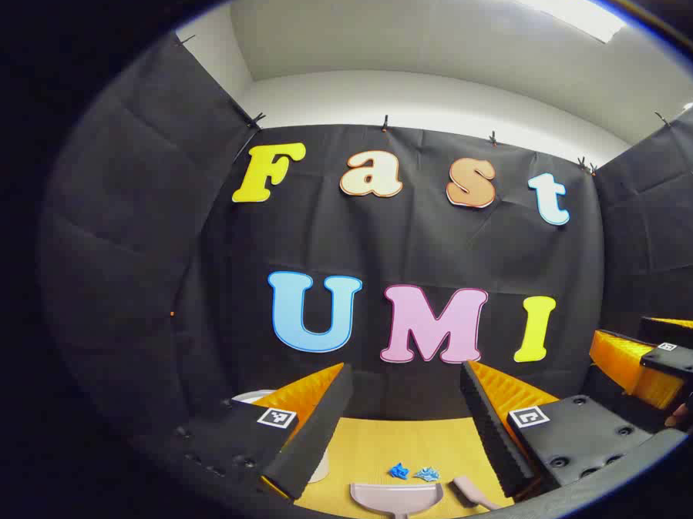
> Roughly how far is the spot at <297, 212> from the spot at <294, 324> in the actual scene? Tell me briefly.
I get 34.5 centimeters.
> How much distance separates the camera from the spot at <375, 374>? Tell me briefly.
Around 59.5 centimeters.
> Can you estimate how far the spot at <375, 374> is from the spot at <304, 410>? Tell me briefly.
Looks like 58.4 centimeters.
> Please estimate how far the spot at <456, 294> lies from the spot at <394, 393>. Tell me briefly.
My estimate is 35.8 centimeters.
> Range to the spot at <304, 410>? Tell me briefly.
I'd estimate 8.8 centimeters.
> Could you check if the spot at <394, 393> is closer to the camera than 100 centimeters? Answer yes or no.
yes
> Report the depth value at the spot at <253, 415>. Tell me briefly.
It's 7.4 centimeters away.
> Tell me the distance from the viewpoint to the spot at <297, 212>. Tell me briefly.
Looks like 67.6 centimeters.
